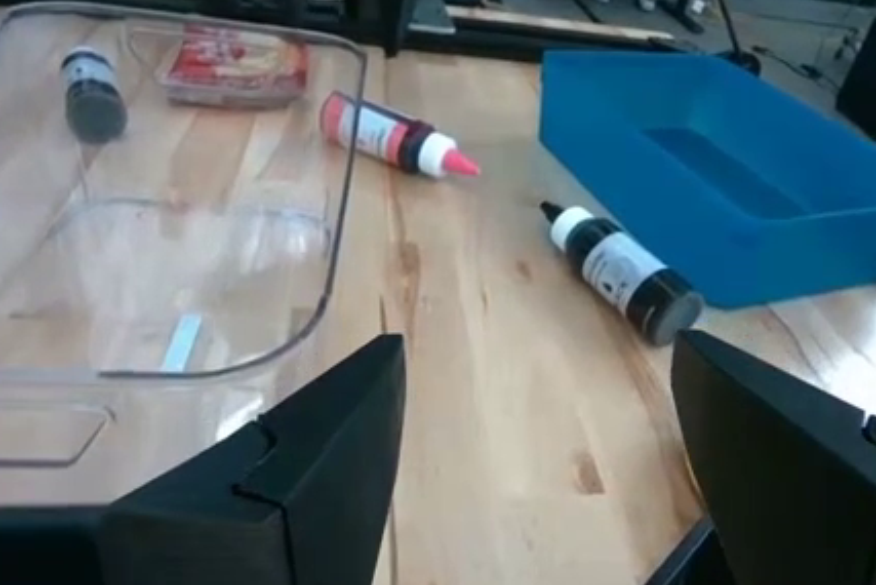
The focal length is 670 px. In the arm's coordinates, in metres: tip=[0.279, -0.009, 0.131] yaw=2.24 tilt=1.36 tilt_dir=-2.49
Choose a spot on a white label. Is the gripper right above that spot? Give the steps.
White label: pixel (620, 263)
Where the gripper would land: below the image
Error right in the image ~ 0.071 m
Error up in the image ~ 0.217 m
Image right, in the arm's axes = (cos(yaw), sin(yaw)) = (cos(2.24), sin(2.24)) = (-0.620, 0.784)
Image up, in the arm's axes = (-sin(yaw), cos(yaw)) = (-0.784, -0.620)
Move = error right * image right + error up * image up = 0.071 * (-0.620, 0.784) + 0.217 * (-0.784, -0.620) = (-0.214, -0.079) m
New position = tip + move = (0.279, -0.009) + (-0.214, -0.079) = (0.065, -0.088) m
Length of the move = sqrt((-0.214)**2 + (-0.079)**2) = 0.228 m
Lined up (within 0.02 m)? 0.228 >= 0.02, so no
